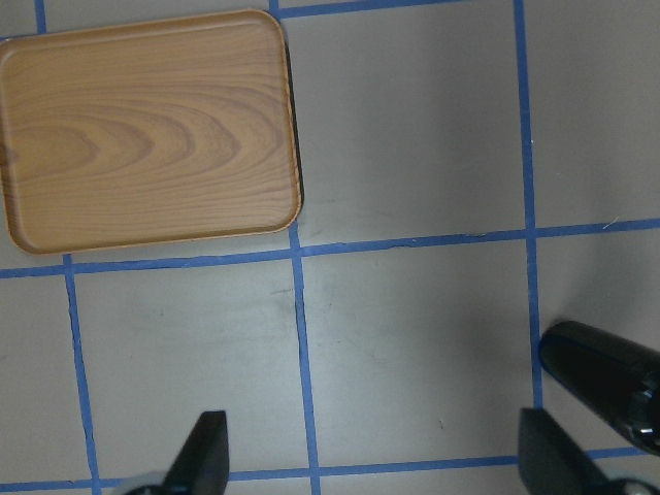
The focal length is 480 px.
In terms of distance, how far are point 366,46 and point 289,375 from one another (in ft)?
1.144

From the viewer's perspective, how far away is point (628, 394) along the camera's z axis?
1.139 ft

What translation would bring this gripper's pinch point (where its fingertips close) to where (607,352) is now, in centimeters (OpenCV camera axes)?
(21.5, 2.9, 23.5)

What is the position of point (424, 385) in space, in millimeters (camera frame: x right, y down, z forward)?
(95, 146, 504)

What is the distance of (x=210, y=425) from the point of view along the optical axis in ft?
0.443

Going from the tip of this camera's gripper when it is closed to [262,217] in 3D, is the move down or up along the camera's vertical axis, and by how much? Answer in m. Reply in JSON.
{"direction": "up", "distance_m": 0.089}

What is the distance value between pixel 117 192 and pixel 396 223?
0.292 meters

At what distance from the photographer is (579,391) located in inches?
16.35

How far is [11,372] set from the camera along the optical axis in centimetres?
51.7

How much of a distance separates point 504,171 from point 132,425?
18.80 inches

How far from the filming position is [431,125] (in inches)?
19.01

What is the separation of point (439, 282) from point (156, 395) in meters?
0.326

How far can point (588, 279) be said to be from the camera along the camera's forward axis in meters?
0.491

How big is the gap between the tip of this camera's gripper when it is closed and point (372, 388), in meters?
0.358

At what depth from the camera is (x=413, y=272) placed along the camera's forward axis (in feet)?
1.624

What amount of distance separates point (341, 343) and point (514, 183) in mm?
243

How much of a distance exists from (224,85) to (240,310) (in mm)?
233

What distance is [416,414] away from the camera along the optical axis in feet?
1.661

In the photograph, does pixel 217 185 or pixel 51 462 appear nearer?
pixel 217 185

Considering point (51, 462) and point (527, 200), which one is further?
point (51, 462)

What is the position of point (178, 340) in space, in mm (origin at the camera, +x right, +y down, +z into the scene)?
(-166, 100, 508)

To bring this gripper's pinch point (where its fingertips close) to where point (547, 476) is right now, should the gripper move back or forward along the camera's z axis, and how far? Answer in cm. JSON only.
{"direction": "back", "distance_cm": 3.3}

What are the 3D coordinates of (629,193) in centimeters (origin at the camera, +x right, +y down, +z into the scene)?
(29.9, -5.4, 48.2)

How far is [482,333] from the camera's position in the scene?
1.634ft
